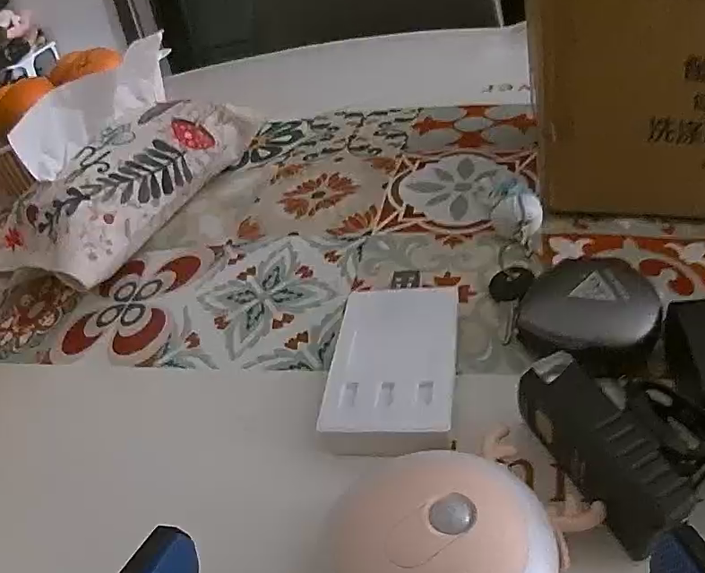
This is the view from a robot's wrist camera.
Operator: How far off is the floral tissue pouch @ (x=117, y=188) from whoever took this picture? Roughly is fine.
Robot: Close to 33 cm.
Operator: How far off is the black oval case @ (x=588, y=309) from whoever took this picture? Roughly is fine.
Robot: Close to 19 cm.
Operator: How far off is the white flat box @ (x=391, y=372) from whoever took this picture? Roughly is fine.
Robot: Close to 20 cm.
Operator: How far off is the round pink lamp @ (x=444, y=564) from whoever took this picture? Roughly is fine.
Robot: Close to 12 cm.
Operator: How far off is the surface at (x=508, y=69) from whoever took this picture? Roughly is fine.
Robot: Close to 50 cm.
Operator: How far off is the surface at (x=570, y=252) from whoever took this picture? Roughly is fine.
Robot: Close to 26 cm.
